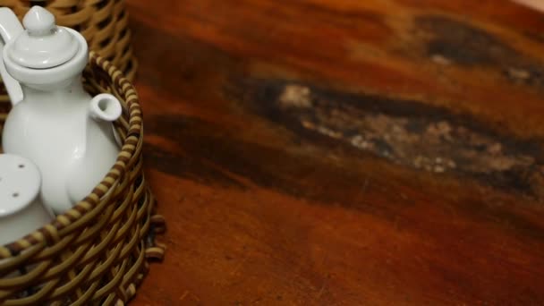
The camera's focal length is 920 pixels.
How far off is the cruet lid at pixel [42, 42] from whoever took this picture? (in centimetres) 54.8 centimetres.
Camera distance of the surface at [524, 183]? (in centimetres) 70.8 centimetres.
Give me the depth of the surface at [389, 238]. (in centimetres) 65.8 centimetres.
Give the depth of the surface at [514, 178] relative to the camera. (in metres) 0.712 metres.
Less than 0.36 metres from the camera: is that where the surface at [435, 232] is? No.
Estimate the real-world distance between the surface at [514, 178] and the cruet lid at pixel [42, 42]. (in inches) 14.7 inches.
